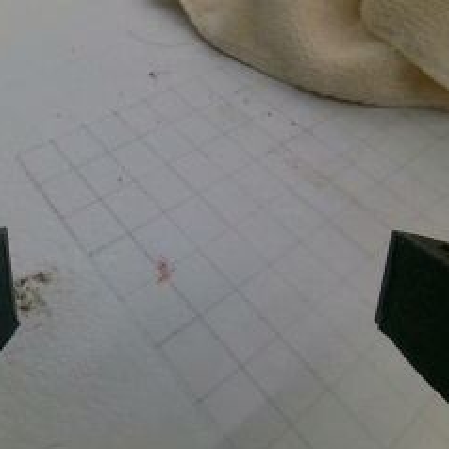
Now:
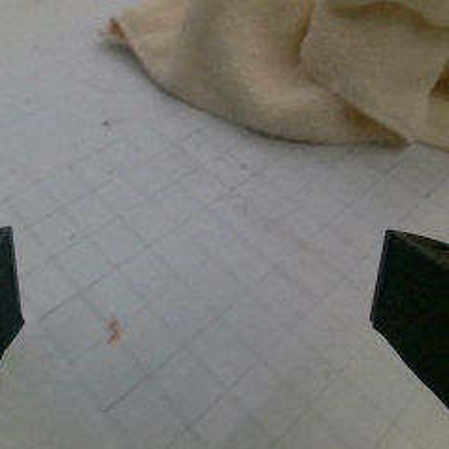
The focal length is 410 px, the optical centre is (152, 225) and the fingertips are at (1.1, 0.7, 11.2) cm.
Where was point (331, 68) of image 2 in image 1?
[393, 23]
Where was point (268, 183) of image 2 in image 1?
[319, 141]
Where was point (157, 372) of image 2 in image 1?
[208, 314]
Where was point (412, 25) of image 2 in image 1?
out of view
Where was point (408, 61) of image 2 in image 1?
out of view
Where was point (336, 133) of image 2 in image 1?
[391, 94]
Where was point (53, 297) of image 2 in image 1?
[101, 236]
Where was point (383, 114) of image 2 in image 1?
[445, 74]
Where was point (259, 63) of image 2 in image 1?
[315, 17]
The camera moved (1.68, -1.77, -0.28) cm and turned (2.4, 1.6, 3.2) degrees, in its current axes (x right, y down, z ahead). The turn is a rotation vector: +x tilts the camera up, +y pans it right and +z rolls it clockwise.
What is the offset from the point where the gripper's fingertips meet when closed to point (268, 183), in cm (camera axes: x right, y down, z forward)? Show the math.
In image 1: (319, 141)
Lens distortion: small
With the camera's turn undone = (319, 141) rotated by (-2.4, -1.6, -3.2) degrees = (300, 151)
Shift in x = 300 − 268 = 32 px
Pixels from centre = 300 − 152 = 148 px
Depth = (focal length × move right − pixels from centre × move ahead) ÷ shift = (410 × 1.68 − 148 × (-0.28)) ÷ 32 = (688.8 − (-41.44)) ÷ 32 = 730.24 ÷ 32 = 22.8 cm
Right of the camera = (x − centre x) × depth ÷ focal length = (268 − 152) × 22.8 ÷ 410 = 6.5 cm
Down from the camera = (y − centre y) × depth ÷ focal length = (183 − 225) × 22.8 ÷ 410 = -2.3 cm
Offset = (right, down, depth) − fingertips = (6.5, -2.3, 22.8) − (1.1, 0.7, 11.2) = (5.4, -3.0, 11.6) cm
If I closed now, would that point be between the fingertips? no
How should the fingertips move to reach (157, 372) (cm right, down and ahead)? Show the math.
In image 1: (208, 314)
Lens distortion: small
With the camera's turn undone = (208, 314) rotated by (-2.4, -1.6, -3.2) degrees = (202, 329)
Shift in x = 202 − 157 = 45 px
Pixels from centre = 202 − 152 = 50 px
Depth = (focal length × move right − pixels from centre × move ahead) ÷ shift = (410 × 1.68 − 50 × (-0.28)) ÷ 45 = (688.8 − (-14)) ÷ 45 = 702.8 ÷ 45 = 15.6 cm
Right of the camera = (x − centre x) × depth ÷ focal length = (157 − 152) × 15.6 ÷ 410 = 0.2 cm
Down from the camera = (y − centre y) × depth ÷ focal length = (372 − 225) × 15.6 ÷ 410 = 5.6 cm
Offset = (right, down, depth) − fingertips = (0.2, 5.6, 15.6) − (1.1, 0.7, 11.2) = (-0.9, 4.9, 4.4) cm
If I closed now, would that point be between the fingertips? no
